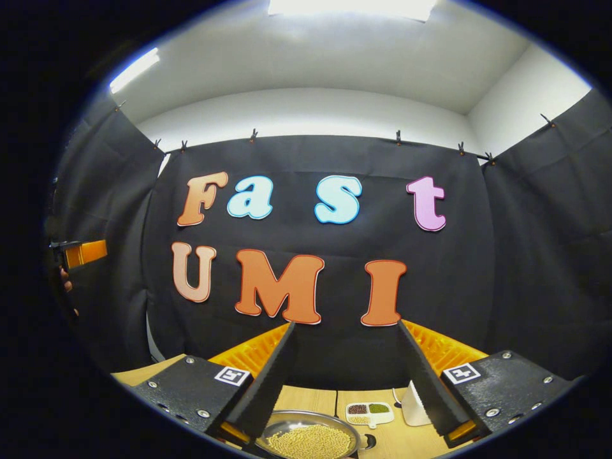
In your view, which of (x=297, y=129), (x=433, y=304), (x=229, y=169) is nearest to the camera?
(x=433, y=304)

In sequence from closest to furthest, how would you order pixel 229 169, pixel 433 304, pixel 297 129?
pixel 433 304
pixel 229 169
pixel 297 129

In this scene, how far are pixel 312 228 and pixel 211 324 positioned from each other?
0.679m

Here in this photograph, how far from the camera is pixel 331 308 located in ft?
2.305

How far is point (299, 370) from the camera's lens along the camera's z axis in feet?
2.148

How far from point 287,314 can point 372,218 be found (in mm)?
538

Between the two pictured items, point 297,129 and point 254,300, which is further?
point 297,129

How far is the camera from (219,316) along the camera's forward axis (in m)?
0.762

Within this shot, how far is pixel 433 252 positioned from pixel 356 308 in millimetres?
404

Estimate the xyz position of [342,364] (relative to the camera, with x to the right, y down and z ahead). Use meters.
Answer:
(0.113, 0.614, 0.634)

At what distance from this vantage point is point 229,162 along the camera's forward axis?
101.3cm

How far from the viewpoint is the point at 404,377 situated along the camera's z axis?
54.0 centimetres

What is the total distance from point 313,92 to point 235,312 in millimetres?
2417

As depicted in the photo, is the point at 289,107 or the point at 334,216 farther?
the point at 289,107

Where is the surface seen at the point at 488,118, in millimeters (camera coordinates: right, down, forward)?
(1828, -1416, 1141)

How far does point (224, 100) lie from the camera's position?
180.0cm

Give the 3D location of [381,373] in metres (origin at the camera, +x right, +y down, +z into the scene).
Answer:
(0.268, 0.668, 0.577)

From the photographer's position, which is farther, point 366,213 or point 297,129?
point 297,129

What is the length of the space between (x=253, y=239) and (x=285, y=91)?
2.090 meters

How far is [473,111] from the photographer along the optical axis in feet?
4.498

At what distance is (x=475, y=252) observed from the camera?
2.116 feet

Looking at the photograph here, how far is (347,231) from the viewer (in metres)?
0.757

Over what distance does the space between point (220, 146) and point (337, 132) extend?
114.2 centimetres
